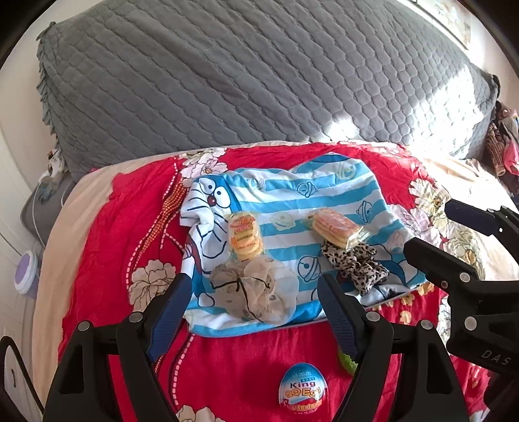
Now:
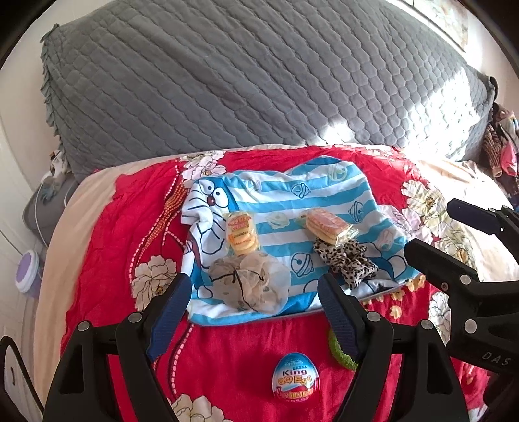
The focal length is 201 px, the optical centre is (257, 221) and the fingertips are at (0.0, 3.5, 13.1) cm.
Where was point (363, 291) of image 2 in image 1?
[373, 297]
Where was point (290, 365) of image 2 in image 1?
[297, 377]
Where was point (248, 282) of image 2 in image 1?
[253, 290]
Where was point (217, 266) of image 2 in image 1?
[219, 271]
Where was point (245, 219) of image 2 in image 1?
[248, 220]
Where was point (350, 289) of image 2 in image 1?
[361, 295]
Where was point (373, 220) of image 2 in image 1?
[383, 221]
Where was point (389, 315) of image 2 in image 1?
[398, 321]
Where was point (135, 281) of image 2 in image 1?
[132, 287]
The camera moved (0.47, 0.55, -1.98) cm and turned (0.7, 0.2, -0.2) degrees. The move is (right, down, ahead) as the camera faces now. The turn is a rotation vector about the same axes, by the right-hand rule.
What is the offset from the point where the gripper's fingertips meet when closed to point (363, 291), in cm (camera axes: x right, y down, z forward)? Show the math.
Same point in image 1: (373, 297)
Lens distortion: too large to triangulate
Depth by eye ≈ 22.4 cm
Right of the camera ≈ 13.8 cm
Down from the camera ≈ 9.0 cm
Offset = (right, down, depth) - fingertips = (13.8, 9.0, 22.4) - (0.0, 3.5, 13.1) = (13.8, 5.5, 9.3) cm
Between the fingers? no
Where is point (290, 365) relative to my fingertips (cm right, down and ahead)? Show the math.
Same point in image 1: (297, 377)
Lens distortion: too large to triangulate
Depth by eye ≈ 17.4 cm
Right of the camera ≈ 3.5 cm
Down from the camera ≈ 15.5 cm
Offset = (right, down, depth) - fingertips = (3.5, 15.5, 17.4) - (0.0, 3.5, 13.1) = (3.5, 12.0, 4.3) cm
Between the fingers? no
